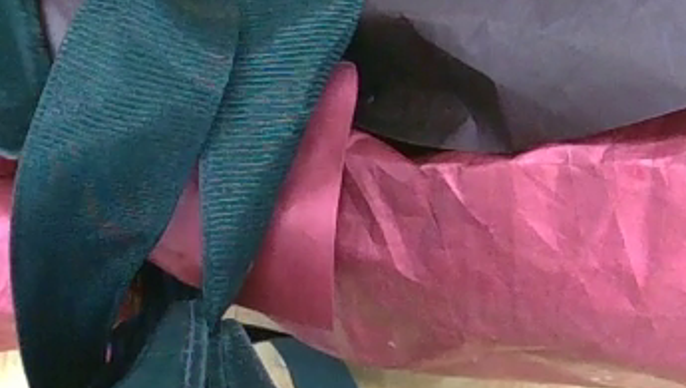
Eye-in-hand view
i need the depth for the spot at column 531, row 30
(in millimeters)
125 mm.
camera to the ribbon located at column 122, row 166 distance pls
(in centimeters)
11.6 cm.
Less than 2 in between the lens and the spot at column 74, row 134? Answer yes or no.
No.
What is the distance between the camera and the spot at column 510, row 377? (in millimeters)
165 mm.
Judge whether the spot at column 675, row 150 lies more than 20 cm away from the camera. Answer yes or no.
No.
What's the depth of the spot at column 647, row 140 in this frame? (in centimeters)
12.6 cm.
